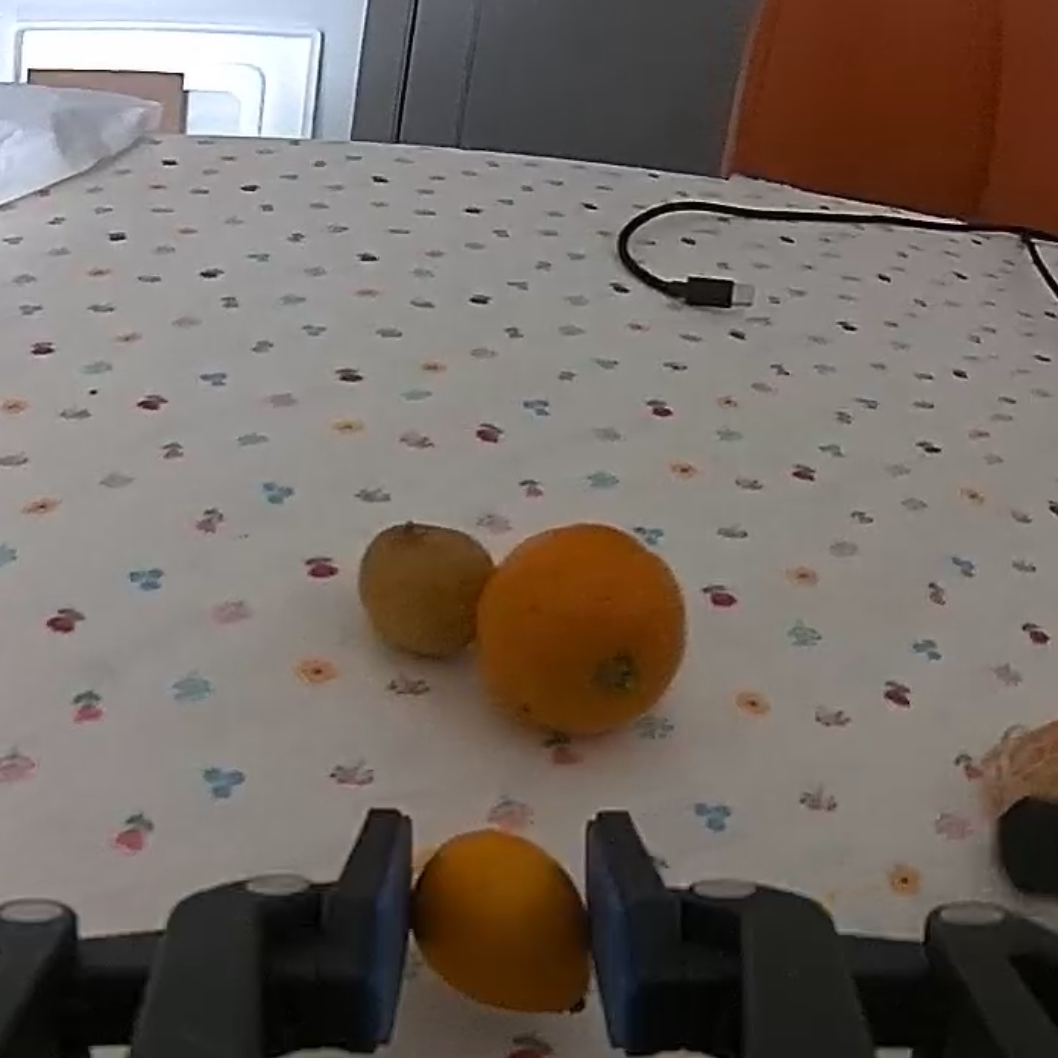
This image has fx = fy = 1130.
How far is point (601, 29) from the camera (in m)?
1.598
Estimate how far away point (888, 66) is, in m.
0.696
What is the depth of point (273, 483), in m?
0.267
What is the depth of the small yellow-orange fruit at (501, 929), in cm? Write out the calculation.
Actual size ~ 2.2 cm
Endpoints: (501, 831), (501, 1010)
Apparent size = 1010 - 831 = 179 px
Depth = focal length * actual size / apparent size = 1130 * 2.2 / 179 = 13.9 cm
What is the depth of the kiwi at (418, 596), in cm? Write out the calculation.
Actual size ~ 2.6 cm
Endpoints: (402, 653), (438, 527)
Apparent size = sqrt((438 - 402)**2 + (653 - 527)**2) = 131 px
Depth = focal length * actual size / apparent size = 1130 * 2.6 / 131 = 22.4 cm
